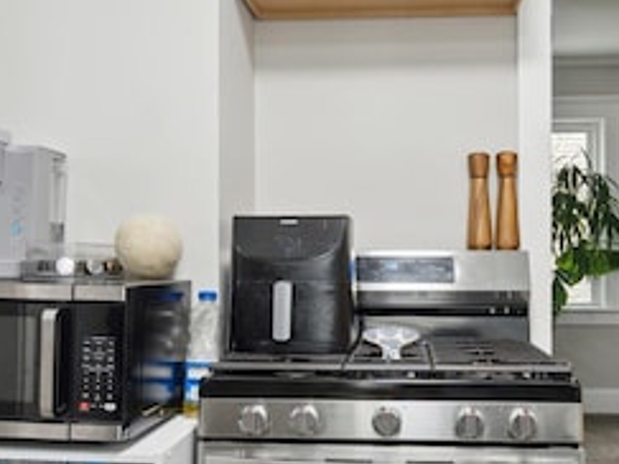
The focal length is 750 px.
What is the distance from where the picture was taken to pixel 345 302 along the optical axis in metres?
1.90

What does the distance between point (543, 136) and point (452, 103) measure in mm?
298

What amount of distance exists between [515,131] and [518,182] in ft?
0.54

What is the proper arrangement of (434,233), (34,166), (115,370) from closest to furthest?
(115,370) < (34,166) < (434,233)

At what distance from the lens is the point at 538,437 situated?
4.83 feet

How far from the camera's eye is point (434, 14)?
228 centimetres

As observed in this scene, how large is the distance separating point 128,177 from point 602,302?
449 centimetres

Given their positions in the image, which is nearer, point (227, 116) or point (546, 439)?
point (546, 439)

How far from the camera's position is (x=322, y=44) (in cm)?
236

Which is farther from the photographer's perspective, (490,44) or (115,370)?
(490,44)

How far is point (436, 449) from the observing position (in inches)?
59.0

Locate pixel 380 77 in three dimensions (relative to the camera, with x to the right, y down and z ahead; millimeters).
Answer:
(229, -470, 2323)

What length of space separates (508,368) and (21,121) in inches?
53.7

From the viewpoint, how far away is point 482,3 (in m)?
2.20

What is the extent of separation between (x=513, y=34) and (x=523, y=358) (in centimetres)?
106

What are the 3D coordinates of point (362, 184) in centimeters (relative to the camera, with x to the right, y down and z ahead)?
(17, -14, 232)

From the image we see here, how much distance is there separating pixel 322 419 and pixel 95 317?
494mm

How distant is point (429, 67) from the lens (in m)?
2.31

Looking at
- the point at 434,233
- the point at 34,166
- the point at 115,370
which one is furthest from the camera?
the point at 434,233

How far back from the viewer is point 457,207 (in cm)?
228

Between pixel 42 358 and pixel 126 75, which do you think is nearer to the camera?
pixel 42 358

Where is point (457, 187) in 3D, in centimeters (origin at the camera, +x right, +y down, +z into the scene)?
(46, -13, 228)

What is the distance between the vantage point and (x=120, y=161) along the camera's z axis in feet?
6.45
